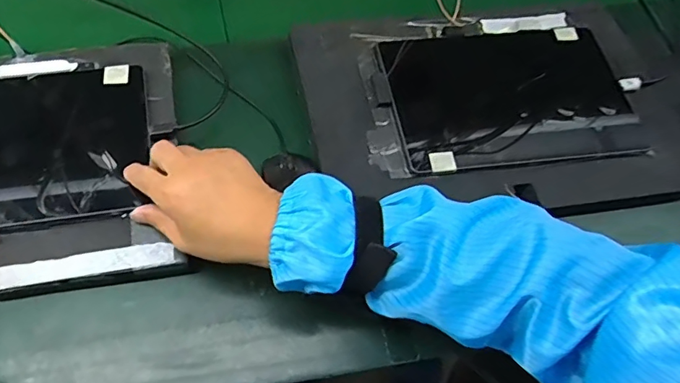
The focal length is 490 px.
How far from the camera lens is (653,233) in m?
0.569

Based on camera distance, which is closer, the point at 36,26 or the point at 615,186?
the point at 615,186

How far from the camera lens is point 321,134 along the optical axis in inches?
20.31

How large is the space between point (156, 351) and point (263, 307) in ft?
0.340

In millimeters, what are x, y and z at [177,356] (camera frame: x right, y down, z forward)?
(-144, 145, 413)

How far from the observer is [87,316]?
406mm

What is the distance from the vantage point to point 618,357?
1.040 ft

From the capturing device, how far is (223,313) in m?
0.433

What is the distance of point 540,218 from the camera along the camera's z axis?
385 millimetres

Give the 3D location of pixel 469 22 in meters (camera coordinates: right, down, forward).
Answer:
(0.143, -0.194, 0.611)

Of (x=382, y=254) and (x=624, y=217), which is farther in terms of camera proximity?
(x=624, y=217)

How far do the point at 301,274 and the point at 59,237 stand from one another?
8.95 inches

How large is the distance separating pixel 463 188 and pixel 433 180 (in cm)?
3.0

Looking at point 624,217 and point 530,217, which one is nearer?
point 530,217

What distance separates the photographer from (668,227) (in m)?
0.564

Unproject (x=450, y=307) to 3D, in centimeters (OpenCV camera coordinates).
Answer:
(7.5, 8.3, 36.5)

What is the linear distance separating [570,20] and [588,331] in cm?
43.0

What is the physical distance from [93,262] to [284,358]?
0.621ft

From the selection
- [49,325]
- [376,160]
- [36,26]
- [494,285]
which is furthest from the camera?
[36,26]

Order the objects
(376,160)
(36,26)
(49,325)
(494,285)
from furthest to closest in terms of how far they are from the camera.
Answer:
(36,26) > (376,160) > (49,325) > (494,285)

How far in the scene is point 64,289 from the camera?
0.404 metres

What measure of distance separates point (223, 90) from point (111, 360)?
0.304 m

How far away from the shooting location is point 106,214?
42.3 cm
